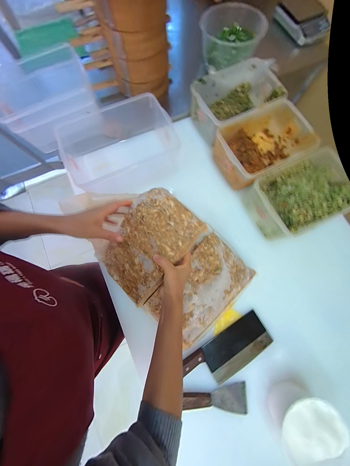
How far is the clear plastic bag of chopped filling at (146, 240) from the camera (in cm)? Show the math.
Edges: (182, 203), (115, 281)
Actual span: about 24.7 cm
Span in the image = sqrt((182 - 115)^2 + (281 - 203)^2) = 103 px
Focal length: about 150 px
Distance = focal length * actual span / span in the image = 150 * 24.7 / 103 = 36.0 cm
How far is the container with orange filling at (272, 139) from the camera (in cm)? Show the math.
Edges: (216, 166), (304, 117)
Actual span: about 33.4 cm
Span in the image = sqrt((304 - 216)^2 + (166 - 117)^2) = 101 px
Distance = focal length * actual span / span in the image = 150 * 33.4 / 101 = 49.6 cm
